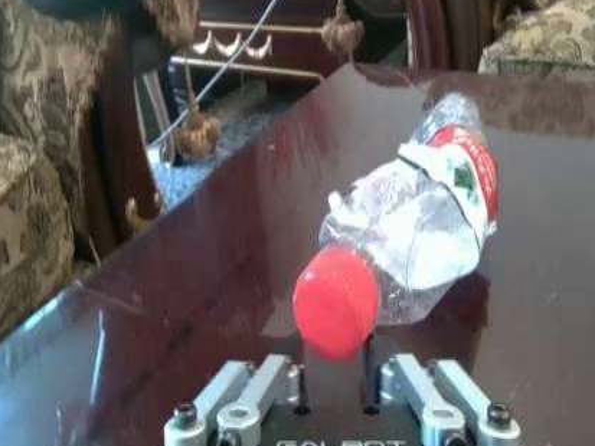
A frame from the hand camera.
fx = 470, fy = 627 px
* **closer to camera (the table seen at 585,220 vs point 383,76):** table seen at 585,220
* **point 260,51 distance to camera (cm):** 131.4
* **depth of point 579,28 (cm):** 81.1
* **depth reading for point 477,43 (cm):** 91.0
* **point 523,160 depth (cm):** 35.5
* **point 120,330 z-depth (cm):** 24.8
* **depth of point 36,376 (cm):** 22.7
